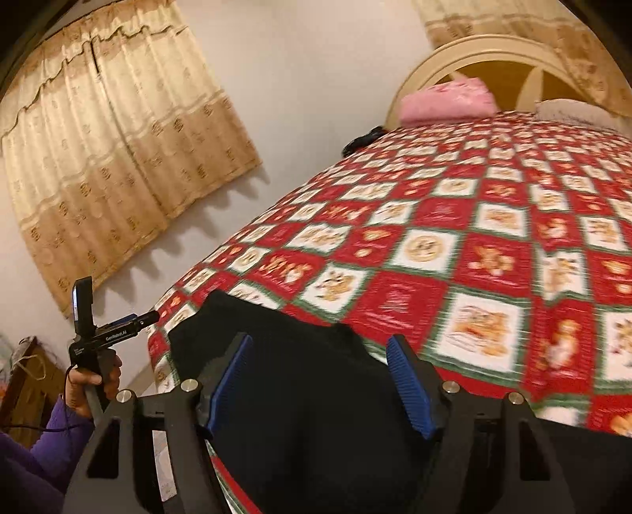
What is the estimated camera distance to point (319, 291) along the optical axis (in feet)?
0.930

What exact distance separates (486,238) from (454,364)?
165 mm

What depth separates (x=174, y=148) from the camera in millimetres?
1023

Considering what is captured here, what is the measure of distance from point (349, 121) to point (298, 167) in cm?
55.4

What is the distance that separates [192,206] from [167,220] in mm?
185

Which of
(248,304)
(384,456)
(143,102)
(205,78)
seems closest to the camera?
(384,456)

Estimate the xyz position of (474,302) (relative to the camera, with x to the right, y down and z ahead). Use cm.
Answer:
(13.8, 2.7, 18.3)

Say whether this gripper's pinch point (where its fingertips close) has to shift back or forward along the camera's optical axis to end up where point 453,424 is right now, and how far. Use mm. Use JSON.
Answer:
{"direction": "back", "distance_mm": 77}

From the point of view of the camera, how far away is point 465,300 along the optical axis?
0.189 metres

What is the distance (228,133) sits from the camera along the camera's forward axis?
1230 mm

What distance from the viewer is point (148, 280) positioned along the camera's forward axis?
3.578 ft

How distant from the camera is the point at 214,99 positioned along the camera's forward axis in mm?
1106

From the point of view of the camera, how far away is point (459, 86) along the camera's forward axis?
0.802m

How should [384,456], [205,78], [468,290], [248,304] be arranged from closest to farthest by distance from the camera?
1. [384,456]
2. [468,290]
3. [248,304]
4. [205,78]

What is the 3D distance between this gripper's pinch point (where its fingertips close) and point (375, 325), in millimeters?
98

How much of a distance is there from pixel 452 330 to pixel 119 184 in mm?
1385

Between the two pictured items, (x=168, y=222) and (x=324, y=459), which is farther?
(x=168, y=222)

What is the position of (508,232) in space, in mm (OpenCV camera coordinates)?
(225, -46, 223)

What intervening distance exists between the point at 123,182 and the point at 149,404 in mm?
1319

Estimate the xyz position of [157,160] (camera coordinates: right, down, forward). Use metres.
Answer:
(-0.849, -0.580, 0.970)

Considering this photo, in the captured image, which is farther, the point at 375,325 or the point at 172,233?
the point at 172,233

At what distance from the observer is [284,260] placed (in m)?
0.380

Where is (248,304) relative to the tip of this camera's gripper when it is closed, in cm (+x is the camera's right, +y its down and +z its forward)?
(-9.5, 0.7, 18.3)

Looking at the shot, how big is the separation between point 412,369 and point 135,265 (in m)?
1.387

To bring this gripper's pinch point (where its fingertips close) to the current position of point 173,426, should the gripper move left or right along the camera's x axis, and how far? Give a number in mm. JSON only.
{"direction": "left", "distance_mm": 43}

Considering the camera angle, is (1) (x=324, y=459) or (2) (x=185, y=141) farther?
(2) (x=185, y=141)

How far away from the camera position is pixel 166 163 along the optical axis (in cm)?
101.1
